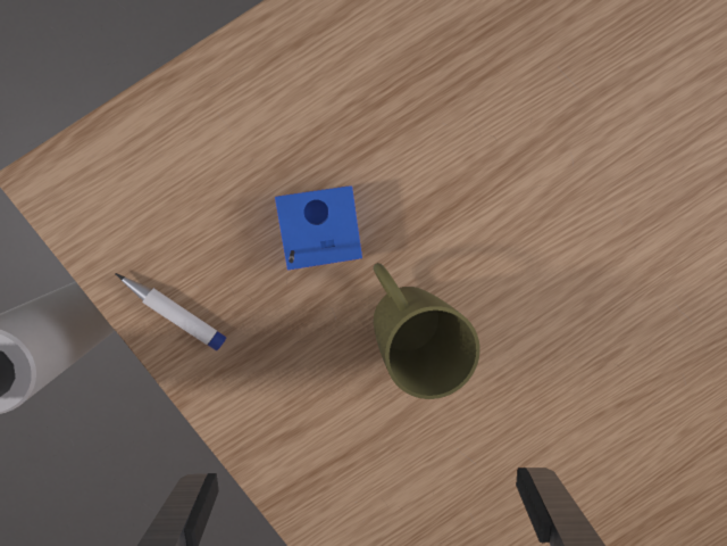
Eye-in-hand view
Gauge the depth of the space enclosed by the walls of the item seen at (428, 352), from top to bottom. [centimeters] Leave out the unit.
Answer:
11
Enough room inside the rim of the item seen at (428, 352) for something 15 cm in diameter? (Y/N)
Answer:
N
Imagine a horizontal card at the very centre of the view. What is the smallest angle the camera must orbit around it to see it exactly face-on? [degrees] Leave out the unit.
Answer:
12
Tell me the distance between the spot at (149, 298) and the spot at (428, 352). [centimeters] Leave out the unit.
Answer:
29
